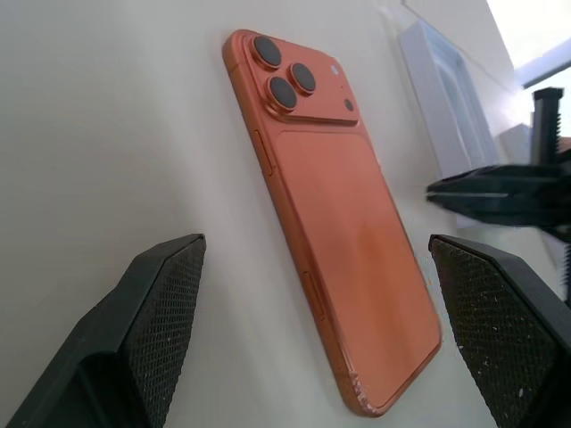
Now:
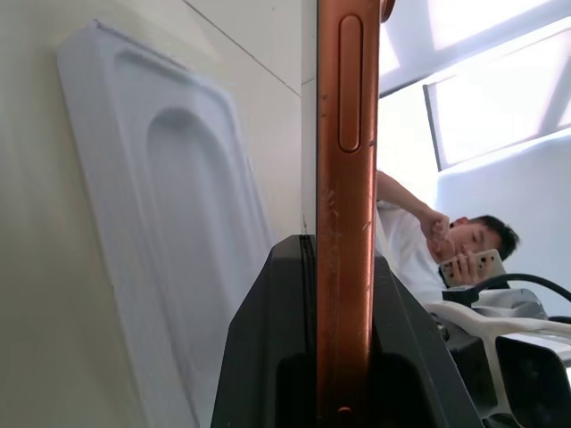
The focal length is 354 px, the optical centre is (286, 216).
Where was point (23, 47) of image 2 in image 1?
[328, 26]
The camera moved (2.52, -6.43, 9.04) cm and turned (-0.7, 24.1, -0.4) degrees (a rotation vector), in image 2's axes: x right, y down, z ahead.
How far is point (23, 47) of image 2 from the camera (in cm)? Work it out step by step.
Same point in image 1: (328, 26)
Lens distortion: too large to triangulate
Depth by eye ≈ 11.7 cm
